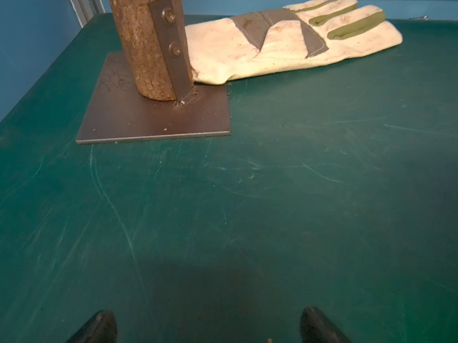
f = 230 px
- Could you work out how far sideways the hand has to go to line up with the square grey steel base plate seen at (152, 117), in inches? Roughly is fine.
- left: 2 inches
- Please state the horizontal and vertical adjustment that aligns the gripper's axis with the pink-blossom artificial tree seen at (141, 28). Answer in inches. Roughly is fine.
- left: 2 inches; up: 4 inches
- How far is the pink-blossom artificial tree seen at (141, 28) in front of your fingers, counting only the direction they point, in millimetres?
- 141 millimetres
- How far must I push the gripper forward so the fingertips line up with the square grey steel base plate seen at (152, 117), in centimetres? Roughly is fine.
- 15 centimetres
